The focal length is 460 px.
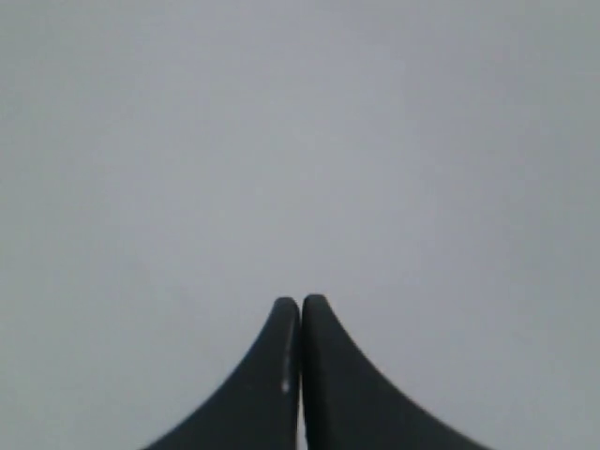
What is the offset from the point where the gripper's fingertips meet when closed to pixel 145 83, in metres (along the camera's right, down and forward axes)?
(-0.122, -0.130, 0.255)

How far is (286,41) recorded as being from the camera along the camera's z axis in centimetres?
39.0

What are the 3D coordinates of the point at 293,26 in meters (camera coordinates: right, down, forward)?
(-0.003, -0.152, 0.394)

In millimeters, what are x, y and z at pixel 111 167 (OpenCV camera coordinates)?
(-144, -29, 358)

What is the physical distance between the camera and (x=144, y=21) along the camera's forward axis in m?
0.387

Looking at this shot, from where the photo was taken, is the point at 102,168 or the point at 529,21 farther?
the point at 529,21

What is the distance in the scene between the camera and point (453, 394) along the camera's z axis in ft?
1.110

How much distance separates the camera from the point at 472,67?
0.394m

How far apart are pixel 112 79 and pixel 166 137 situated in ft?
0.215

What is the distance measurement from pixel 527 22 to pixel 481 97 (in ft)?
0.275

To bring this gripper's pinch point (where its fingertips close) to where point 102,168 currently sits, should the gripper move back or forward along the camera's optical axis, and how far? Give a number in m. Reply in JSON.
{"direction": "forward", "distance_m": 0.238}

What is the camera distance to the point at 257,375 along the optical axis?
8.0 cm

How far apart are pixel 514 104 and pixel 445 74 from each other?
0.203ft

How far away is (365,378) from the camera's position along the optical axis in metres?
0.081

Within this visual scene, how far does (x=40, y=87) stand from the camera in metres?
0.369

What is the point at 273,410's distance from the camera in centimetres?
7.0

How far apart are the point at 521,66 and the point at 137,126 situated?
0.323 metres

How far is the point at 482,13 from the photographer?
40.6 centimetres

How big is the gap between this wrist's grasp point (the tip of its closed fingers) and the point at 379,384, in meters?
0.043

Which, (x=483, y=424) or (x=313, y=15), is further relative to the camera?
(x=313, y=15)

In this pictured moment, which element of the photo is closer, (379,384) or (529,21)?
(379,384)

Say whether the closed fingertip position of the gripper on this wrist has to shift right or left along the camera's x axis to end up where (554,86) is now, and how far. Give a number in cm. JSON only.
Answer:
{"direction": "right", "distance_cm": 21.7}

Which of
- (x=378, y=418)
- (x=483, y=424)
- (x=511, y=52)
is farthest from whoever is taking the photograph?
(x=511, y=52)

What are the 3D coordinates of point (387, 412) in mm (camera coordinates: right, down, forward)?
(14, 31, 71)

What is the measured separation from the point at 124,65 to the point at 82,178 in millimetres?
99

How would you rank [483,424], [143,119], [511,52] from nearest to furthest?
[483,424] < [143,119] < [511,52]

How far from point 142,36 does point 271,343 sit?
1.174 feet
